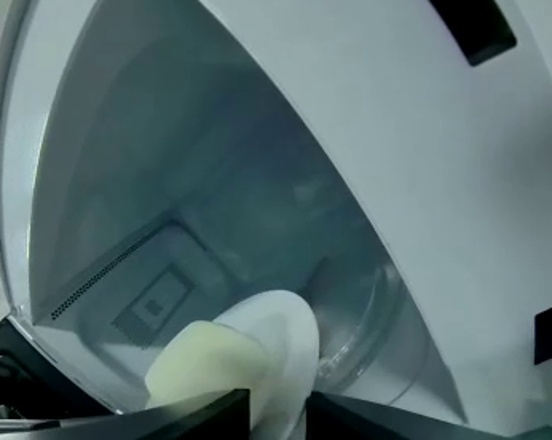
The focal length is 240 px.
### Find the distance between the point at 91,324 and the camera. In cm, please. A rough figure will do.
21

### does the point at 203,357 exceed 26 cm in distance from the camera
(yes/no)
no

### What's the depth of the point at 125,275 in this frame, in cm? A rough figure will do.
28

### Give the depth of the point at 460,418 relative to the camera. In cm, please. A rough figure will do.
6

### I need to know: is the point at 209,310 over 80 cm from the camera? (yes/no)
no

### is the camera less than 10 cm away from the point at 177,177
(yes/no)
no

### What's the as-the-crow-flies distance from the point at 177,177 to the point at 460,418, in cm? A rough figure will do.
32

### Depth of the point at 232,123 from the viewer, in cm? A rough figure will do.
26

